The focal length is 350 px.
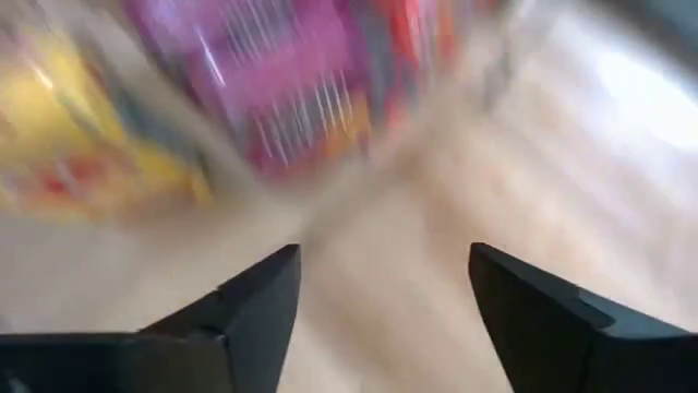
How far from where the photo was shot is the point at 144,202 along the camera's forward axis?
26.1 cm

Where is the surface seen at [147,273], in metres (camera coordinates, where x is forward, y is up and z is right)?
(0.247, -0.053, -0.147)

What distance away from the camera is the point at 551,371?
68mm

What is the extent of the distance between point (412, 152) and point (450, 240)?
8.2 cm

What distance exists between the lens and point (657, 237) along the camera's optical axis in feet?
0.939

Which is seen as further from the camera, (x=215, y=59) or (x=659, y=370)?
(x=215, y=59)

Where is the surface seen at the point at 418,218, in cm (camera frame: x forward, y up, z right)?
(29.5, -1.7, 5.2)

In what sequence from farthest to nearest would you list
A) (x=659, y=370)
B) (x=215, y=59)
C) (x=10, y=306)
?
(x=10, y=306) → (x=215, y=59) → (x=659, y=370)

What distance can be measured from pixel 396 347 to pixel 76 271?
0.239 meters

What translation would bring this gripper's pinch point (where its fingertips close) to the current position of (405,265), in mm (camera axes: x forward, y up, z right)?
(176, -36, 29)

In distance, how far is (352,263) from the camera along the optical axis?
0.942ft

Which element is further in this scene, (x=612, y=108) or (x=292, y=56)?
(x=612, y=108)

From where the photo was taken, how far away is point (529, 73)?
32.7 cm

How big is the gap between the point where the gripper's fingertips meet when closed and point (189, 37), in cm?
12.4

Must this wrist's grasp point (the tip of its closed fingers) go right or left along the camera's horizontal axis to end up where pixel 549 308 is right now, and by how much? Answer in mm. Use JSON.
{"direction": "right", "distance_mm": 27}

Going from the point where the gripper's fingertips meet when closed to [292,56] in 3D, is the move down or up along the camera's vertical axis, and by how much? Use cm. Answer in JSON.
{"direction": "up", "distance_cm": 7.8}

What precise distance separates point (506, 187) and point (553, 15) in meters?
0.185

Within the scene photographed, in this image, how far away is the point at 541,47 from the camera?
333 mm

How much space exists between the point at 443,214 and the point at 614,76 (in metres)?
0.210

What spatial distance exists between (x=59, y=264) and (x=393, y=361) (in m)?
0.253

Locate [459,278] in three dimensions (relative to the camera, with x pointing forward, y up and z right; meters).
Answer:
(0.282, -0.064, 0.082)

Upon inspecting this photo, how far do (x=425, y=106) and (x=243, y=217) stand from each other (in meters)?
0.159

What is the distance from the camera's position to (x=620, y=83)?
1.057 ft

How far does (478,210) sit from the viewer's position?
11.64 inches

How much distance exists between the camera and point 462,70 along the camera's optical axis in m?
0.278

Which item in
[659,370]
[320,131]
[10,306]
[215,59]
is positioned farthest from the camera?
[10,306]

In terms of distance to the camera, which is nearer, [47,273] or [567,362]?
[567,362]
